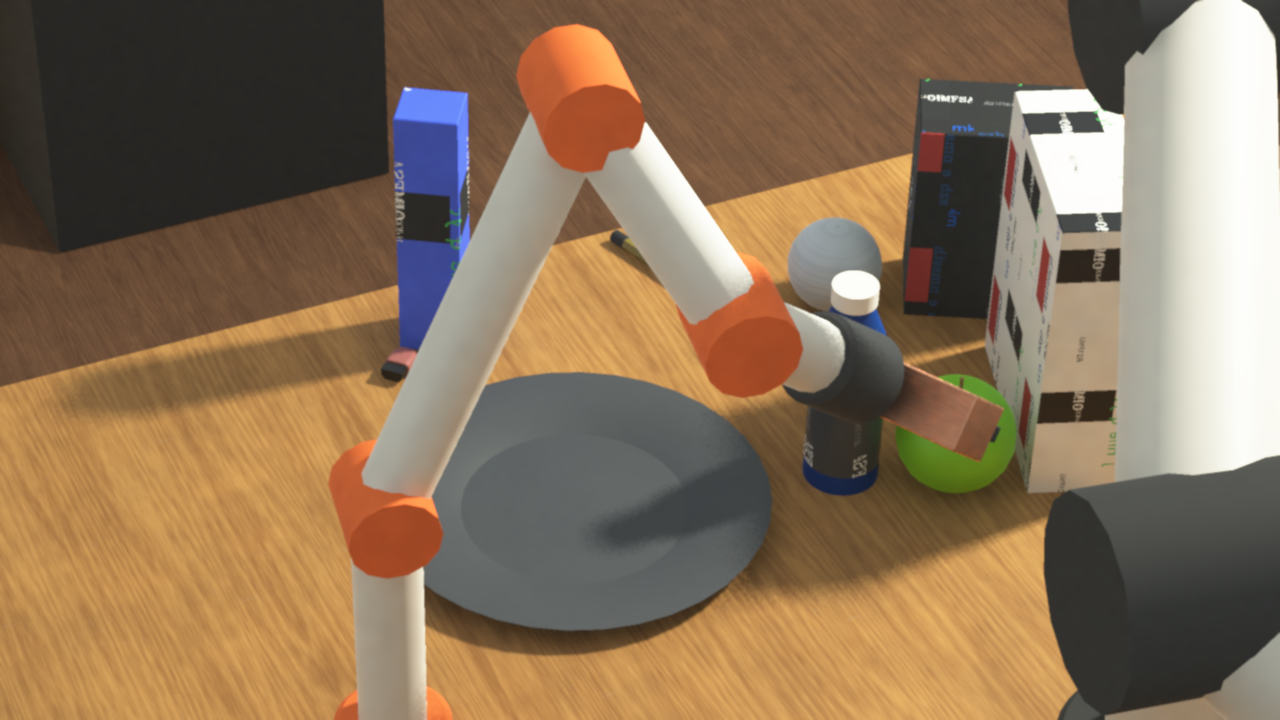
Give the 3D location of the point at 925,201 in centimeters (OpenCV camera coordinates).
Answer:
(19.7, -10.9, 210.7)

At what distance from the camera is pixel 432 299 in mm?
2095

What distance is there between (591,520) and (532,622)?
114mm

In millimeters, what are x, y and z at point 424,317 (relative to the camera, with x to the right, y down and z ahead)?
(-148, -29, 2105)

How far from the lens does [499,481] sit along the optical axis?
2.009m

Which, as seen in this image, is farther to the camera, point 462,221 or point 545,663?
point 462,221

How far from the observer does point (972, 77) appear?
13.060 feet

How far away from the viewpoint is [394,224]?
12.115 feet

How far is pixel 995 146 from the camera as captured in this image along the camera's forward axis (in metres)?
2.076

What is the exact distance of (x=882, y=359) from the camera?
166.8 cm

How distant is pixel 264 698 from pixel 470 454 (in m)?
0.252

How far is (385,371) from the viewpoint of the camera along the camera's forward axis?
82.30 inches

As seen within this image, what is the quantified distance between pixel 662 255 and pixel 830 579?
43.4cm

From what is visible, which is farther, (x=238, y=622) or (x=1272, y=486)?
(x=238, y=622)

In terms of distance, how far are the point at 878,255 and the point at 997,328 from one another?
105mm

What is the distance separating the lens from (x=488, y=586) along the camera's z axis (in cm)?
191.9

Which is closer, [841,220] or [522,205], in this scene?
[522,205]
